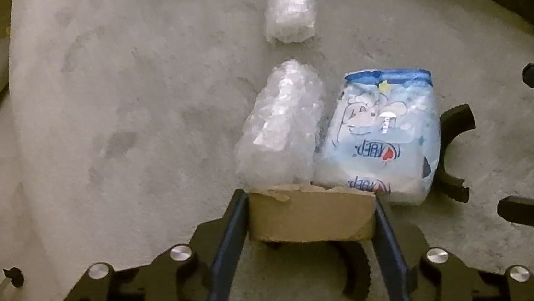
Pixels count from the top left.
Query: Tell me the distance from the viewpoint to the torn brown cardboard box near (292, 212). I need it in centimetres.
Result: about 9.8 centimetres
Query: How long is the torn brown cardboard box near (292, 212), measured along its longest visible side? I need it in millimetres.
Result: about 45 millimetres
